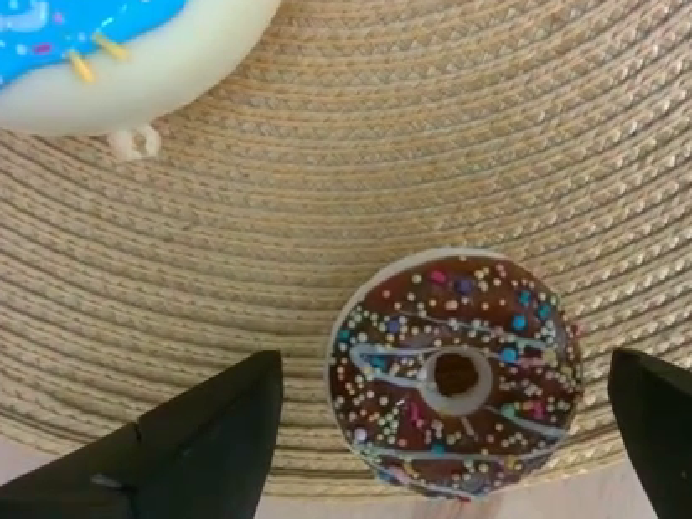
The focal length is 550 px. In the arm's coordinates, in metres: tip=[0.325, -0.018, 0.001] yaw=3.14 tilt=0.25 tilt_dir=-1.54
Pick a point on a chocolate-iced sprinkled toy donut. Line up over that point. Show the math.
Chocolate-iced sprinkled toy donut: pixel (453, 370)
Going straight down, the gripper lands at: (461, 379)
Offset right in the picture ≈ -0.002 m
Offset up in the picture ≈ 0.004 m
Picture right, in the arm's axes = (cos(yaw), sin(yaw)) = (cos(3.14), sin(3.14)) = (-1.000, 0.002)
Picture up, in the arm's axes = (-sin(yaw), cos(yaw)) = (-0.002, -1.000)
Move = offset right × picture right + offset up × picture up = -0.002 × (-1.000, 0.002) + 0.004 × (-0.002, -1.000) = (0.002, -0.004) m
New position = tip + move = (0.325, -0.018) + (0.002, -0.004) = (0.327, -0.022) m
Length of the move = √(0.002² + (-0.004)²) = 0.004 m
Lined up before moving (within 0.02 m)? 0.004 < 0.02, so yes
